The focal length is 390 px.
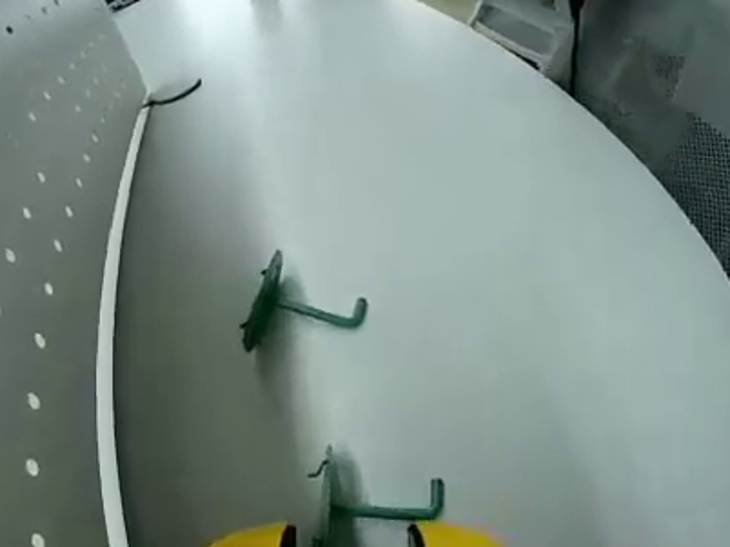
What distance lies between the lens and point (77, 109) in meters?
0.173

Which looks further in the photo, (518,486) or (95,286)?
(95,286)

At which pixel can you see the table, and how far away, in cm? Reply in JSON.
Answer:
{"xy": [562, 320], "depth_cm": 15.1}

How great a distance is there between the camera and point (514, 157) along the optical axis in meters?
0.216

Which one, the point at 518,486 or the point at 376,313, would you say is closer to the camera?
the point at 518,486

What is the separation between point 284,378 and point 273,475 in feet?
0.125

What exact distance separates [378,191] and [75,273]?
159 mm

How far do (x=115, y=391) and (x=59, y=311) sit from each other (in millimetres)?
46

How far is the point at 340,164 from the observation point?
8.56 inches

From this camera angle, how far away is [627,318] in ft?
0.488

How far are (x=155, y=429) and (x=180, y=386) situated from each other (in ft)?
0.073

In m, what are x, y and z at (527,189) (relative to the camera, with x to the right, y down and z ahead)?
(0.090, -0.049, 0.198)

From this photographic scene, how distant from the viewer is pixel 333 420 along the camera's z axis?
0.437 feet

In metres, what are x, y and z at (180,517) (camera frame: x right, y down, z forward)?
(-0.071, 0.089, 0.112)

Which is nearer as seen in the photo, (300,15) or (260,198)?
(260,198)

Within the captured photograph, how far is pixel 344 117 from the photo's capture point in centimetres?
25.0

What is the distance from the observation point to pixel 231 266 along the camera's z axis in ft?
0.589

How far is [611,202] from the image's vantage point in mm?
193
